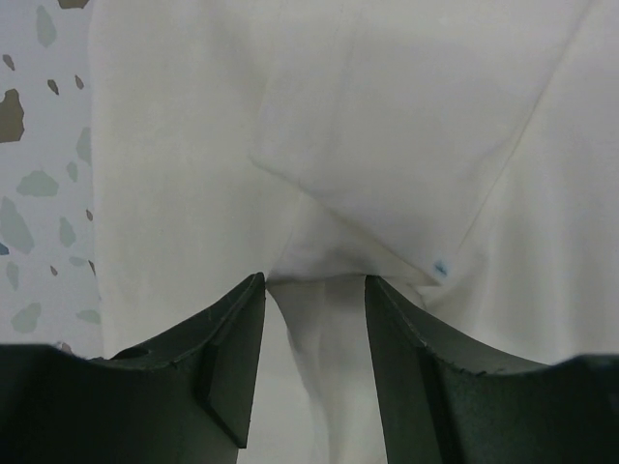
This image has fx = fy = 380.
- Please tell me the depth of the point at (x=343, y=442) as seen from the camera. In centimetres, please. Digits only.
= 19.2
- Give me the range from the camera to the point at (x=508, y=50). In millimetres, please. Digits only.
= 130
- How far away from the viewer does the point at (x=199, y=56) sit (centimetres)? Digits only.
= 14.5
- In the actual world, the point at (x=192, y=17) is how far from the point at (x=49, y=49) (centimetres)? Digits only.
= 6.1
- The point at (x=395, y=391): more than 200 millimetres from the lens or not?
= no
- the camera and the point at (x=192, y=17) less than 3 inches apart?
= no
